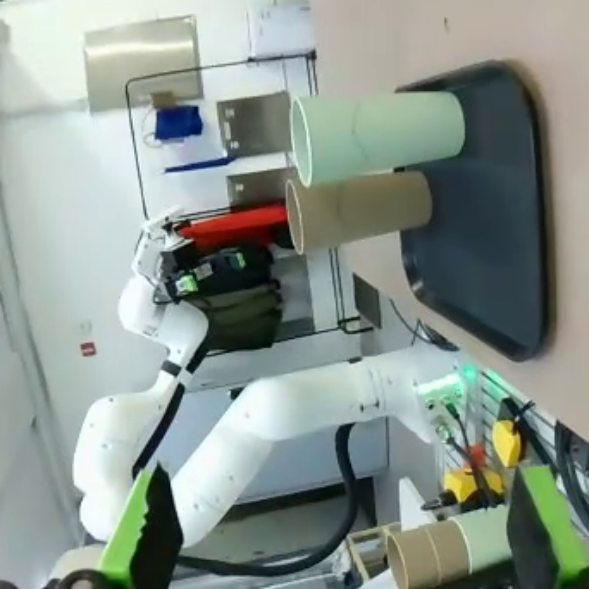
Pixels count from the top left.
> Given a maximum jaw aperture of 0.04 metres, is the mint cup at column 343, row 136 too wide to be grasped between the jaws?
yes
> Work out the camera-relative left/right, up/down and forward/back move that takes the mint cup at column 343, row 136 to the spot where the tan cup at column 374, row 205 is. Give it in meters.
right: 0.038, down: 0.037, forward: 0.137
